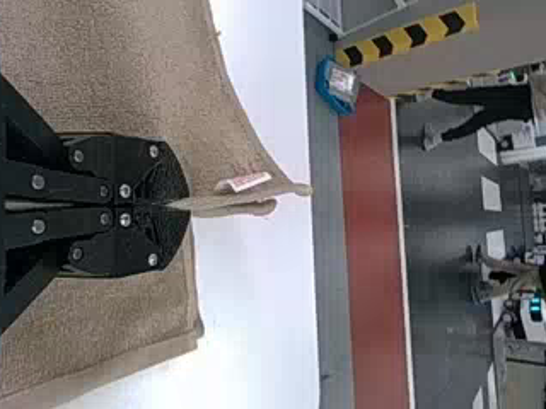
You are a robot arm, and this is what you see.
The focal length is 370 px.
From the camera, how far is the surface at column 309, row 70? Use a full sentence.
Seen from the camera, the surface at column 309, row 70 lies at a depth of 6.6 ft.
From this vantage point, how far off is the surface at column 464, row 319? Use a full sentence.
The surface at column 464, row 319 sits 13.9 ft from the camera.
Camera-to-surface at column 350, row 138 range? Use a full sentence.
The estimated depth of the surface at column 350, row 138 from the camera is 7.8 ft.
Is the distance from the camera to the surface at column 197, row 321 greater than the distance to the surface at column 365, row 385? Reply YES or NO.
NO
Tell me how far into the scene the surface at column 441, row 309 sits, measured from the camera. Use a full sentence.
The surface at column 441, row 309 appears at a camera distance of 11.8 ft.
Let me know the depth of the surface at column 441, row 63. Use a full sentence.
The scene depth at the surface at column 441, row 63 is 7.1 ft.
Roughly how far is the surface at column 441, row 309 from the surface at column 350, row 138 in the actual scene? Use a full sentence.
The direct distance between the surface at column 441, row 309 and the surface at column 350, row 138 works out to 7.5 ft.
